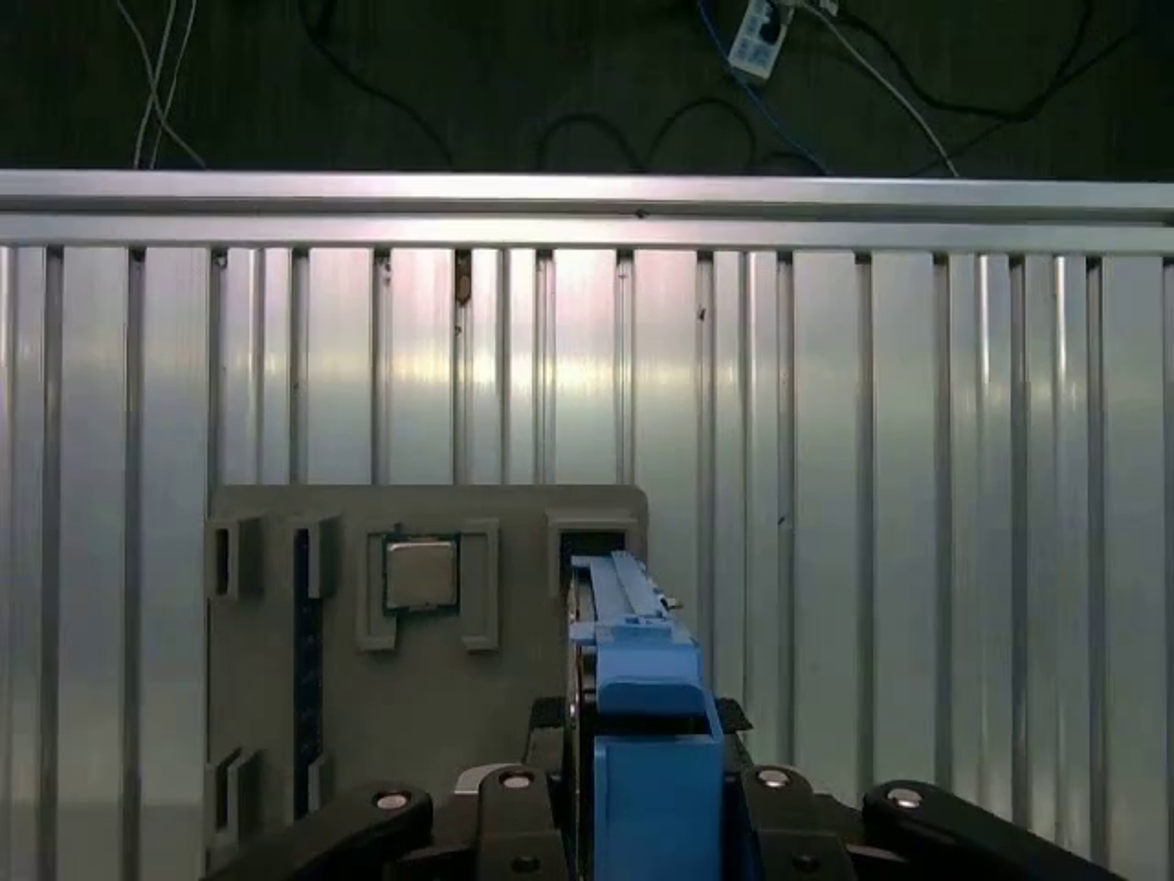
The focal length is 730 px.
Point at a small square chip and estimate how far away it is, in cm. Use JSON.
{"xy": [424, 575], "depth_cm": 33.8}
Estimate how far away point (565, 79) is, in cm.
120.0
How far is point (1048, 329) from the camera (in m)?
0.365
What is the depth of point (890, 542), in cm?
36.1
